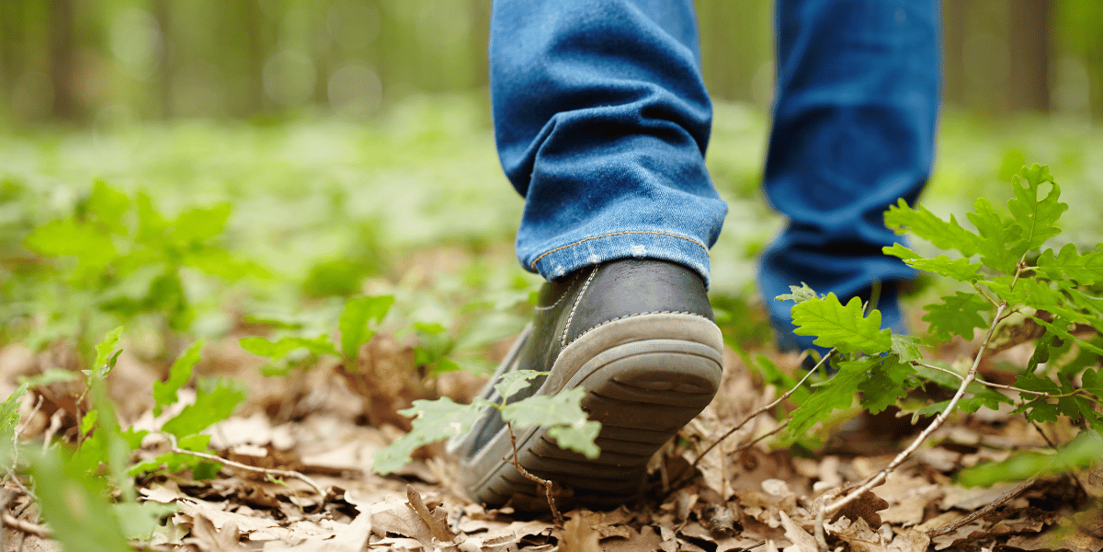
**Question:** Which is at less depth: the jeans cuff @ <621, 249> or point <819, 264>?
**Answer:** The jeans cuff @ <621, 249>.

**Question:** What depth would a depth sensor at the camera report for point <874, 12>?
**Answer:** 740 mm.

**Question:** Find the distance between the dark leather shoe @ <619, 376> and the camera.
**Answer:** 424 mm.

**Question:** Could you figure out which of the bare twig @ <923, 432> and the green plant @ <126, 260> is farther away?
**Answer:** The green plant.

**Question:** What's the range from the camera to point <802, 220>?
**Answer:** 739 mm.

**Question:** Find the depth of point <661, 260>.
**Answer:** 475 mm.

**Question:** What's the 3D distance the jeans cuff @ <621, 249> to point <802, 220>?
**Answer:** 337 mm.

